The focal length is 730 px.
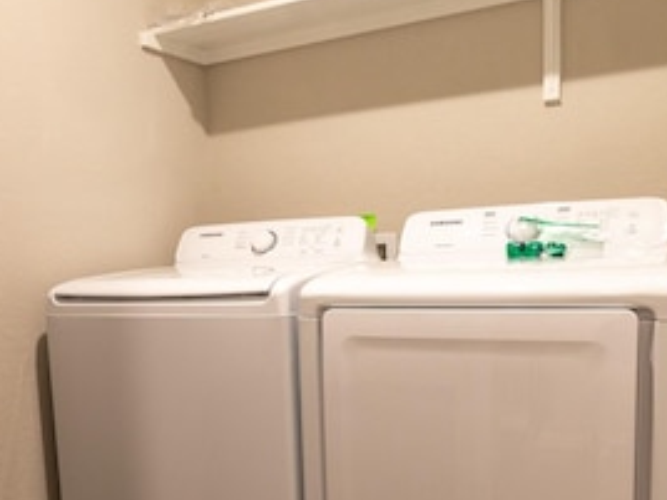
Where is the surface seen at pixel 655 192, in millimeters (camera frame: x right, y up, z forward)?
(753, 125, 1845)

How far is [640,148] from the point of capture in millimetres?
1862

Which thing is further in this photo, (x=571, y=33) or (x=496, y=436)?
(x=571, y=33)

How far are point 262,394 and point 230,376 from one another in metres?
0.08

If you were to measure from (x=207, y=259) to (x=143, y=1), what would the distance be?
774 millimetres

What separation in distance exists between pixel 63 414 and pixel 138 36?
1084 mm

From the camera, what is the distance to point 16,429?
1.62 meters

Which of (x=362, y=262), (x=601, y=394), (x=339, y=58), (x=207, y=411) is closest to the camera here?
(x=601, y=394)

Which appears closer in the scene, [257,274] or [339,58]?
[257,274]

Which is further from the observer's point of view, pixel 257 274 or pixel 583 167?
pixel 583 167

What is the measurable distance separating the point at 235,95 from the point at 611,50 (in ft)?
3.52

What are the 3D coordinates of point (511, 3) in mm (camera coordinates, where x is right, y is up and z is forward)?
(435, 608, 1978)

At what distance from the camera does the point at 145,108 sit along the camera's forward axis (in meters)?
2.10

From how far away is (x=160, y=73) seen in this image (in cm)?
217

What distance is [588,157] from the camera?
191cm

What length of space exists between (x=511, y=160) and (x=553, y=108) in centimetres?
16

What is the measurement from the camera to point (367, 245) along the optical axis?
5.96 feet

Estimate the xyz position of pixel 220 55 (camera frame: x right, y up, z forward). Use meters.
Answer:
(-0.36, 0.59, 2.33)

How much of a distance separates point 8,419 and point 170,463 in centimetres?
42

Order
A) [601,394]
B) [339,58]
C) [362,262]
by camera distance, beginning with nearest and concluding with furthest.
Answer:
1. [601,394]
2. [362,262]
3. [339,58]

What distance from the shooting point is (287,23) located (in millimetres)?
2150

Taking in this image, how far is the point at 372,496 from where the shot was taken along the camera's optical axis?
1326 millimetres

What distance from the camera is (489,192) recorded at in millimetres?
2000
